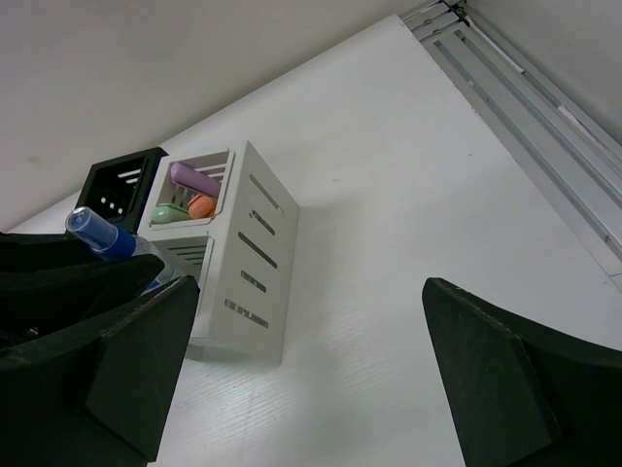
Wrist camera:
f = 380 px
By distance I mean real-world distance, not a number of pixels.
distance from point column 532, row 192 to point column 336, row 147: 0.226 m
distance from point column 445, row 367 to point column 590, row 130: 0.389 m
distance from point column 361, row 266 to point column 270, row 359: 0.129 m
depth reading for point column 270, row 359: 0.365 m
which farther point column 336, row 147 vs point column 361, row 266: point column 336, row 147
farther one between point column 305, row 21 and point column 590, row 130: point column 305, row 21
range to point column 445, row 367: 0.124 m
point column 532, row 192 depth from viewpoint: 0.358 m
